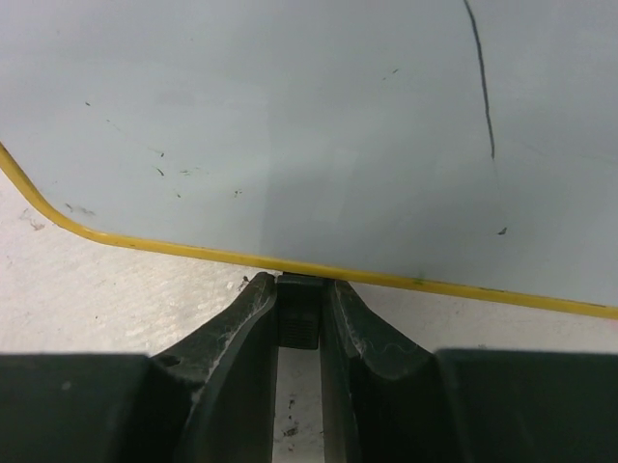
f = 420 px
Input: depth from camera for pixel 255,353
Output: Looks like 0.080 m.
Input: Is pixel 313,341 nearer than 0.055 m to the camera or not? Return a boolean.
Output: False
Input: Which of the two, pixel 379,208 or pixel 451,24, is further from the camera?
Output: Pixel 379,208.
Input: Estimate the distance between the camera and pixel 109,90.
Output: Its depth is about 0.086 m.
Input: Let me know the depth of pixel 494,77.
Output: Maybe 0.071 m.
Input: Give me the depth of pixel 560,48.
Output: It's 0.065 m away.
